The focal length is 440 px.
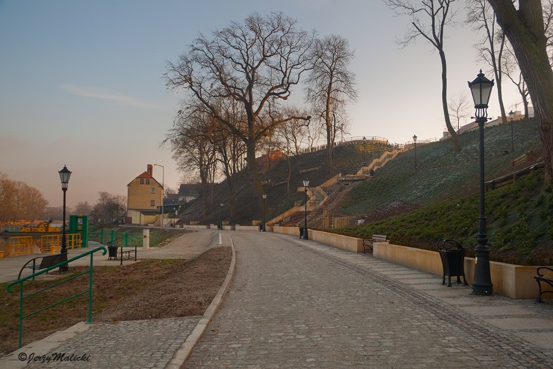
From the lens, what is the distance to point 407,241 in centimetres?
1631

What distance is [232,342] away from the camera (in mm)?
6133

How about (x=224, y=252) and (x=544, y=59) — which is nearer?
(x=544, y=59)

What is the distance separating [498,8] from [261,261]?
11.7m

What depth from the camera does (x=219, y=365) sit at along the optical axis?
16.9ft

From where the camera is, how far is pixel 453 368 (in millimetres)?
4918

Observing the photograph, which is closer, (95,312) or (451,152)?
(95,312)

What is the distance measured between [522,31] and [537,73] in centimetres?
129

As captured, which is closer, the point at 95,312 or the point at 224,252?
the point at 95,312

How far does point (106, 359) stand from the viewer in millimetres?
5332

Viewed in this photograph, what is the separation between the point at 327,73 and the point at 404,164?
1334 cm

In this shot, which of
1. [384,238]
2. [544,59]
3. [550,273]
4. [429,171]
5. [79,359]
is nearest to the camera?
[79,359]

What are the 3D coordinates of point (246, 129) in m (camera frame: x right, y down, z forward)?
(-3.17, -5.76, 46.62)

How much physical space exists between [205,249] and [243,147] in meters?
30.7

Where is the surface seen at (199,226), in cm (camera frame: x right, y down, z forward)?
(-1194, 650, 6888)

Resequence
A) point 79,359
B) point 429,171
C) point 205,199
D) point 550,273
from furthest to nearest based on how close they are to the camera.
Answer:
point 205,199 → point 429,171 → point 550,273 → point 79,359

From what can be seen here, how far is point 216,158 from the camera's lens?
5588 cm

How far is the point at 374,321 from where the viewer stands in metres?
7.24

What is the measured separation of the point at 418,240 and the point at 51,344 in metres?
14.6

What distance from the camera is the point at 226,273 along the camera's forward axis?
1341 centimetres

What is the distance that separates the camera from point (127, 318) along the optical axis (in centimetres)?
785

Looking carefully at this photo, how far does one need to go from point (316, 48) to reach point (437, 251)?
36.4 meters

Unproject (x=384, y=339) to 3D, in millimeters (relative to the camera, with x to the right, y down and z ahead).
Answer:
(1494, 2140, 6133)
